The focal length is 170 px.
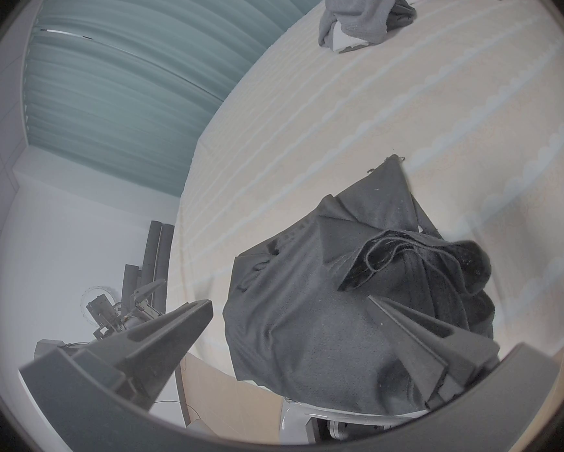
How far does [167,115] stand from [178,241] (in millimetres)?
1361

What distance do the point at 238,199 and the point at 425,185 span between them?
338 millimetres

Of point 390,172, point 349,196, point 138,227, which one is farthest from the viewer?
point 138,227

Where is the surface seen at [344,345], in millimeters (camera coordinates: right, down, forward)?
(53, 103, 122)

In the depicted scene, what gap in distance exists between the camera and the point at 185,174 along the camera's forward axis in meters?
1.942

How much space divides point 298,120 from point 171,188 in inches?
96.73

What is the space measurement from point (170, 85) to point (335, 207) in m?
1.740

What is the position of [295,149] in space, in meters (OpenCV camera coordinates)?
(0.022, -0.126, 0.264)

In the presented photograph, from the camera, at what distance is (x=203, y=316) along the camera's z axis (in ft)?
0.273

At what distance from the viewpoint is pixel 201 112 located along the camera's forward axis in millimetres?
1284

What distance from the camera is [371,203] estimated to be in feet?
0.484

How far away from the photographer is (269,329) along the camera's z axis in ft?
0.597

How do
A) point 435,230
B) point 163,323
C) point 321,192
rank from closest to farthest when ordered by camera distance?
1. point 163,323
2. point 435,230
3. point 321,192

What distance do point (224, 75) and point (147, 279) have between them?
7.471 ft

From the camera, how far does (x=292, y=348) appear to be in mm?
157

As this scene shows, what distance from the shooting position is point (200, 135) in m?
1.508

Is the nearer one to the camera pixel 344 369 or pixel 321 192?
pixel 344 369

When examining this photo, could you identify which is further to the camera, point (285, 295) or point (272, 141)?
point (272, 141)

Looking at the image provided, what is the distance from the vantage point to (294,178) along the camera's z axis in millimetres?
250

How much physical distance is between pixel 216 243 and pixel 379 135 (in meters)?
0.387

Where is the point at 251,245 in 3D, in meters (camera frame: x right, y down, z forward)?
(-0.052, 0.034, 0.288)

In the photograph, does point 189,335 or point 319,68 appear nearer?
point 189,335

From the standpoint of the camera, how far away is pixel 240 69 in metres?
1.007
